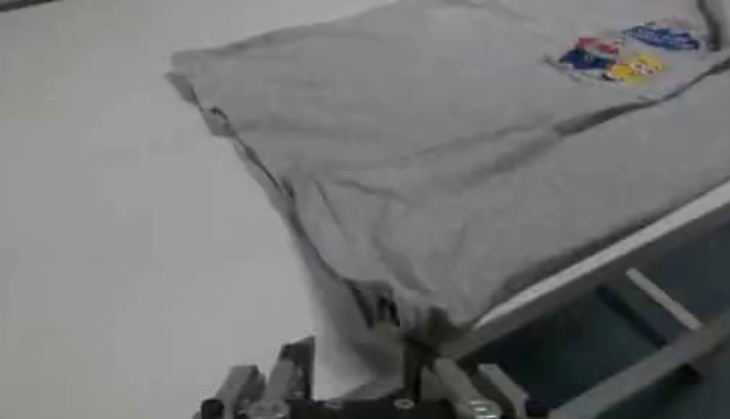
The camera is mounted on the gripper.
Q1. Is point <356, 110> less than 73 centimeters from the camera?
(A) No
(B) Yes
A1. B

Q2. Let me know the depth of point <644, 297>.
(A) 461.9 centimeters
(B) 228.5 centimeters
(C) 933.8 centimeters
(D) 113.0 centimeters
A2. D

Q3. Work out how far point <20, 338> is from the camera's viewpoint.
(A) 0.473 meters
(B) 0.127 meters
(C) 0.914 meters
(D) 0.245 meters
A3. D

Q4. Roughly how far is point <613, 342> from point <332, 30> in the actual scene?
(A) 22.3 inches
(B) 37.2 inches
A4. B

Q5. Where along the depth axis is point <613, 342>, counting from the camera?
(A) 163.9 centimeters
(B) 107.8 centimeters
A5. B

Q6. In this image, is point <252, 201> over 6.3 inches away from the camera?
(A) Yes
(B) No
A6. A

